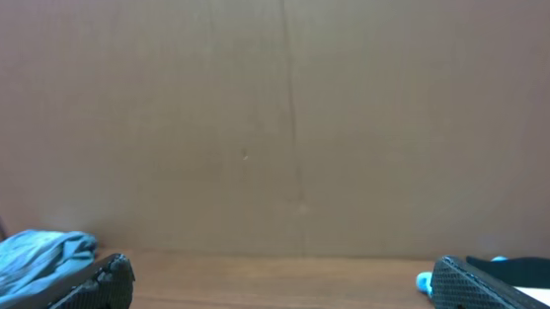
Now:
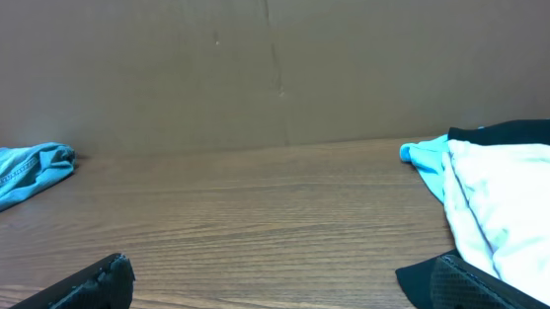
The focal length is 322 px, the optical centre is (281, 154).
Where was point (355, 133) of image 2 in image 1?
[372, 251]
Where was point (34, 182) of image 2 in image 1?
[53, 272]
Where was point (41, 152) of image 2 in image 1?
[67, 242]
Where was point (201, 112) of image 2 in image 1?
[224, 216]
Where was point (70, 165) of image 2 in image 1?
[91, 256]
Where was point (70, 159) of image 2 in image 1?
[92, 249]
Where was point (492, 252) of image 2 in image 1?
out of view
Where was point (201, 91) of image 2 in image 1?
[226, 198]
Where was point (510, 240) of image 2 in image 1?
out of view
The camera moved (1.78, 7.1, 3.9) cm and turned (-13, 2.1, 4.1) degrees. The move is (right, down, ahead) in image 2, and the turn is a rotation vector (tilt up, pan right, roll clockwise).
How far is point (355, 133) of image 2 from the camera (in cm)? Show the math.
In image 1: (372, 251)
Lens distortion: small
With the camera's turn undone = (372, 251) rotated by (13, -2.1, -4.1) degrees = (360, 169)
Shift in y = 169 − 133 = 36 px
Pixels from centre = 169 − 154 = 15 px
Depth = (focal length × move down − pixels from centre × move ahead) ÷ shift = (322 × 7.1 − 15 × 3.9) ÷ 36 = (2286.2 − 58.5) ÷ 36 = 2227.7 ÷ 36 = 61.9 cm
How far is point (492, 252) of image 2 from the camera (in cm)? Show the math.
In image 1: out of view, so can't triangulate
Depth by eye ≈ 28.9 cm
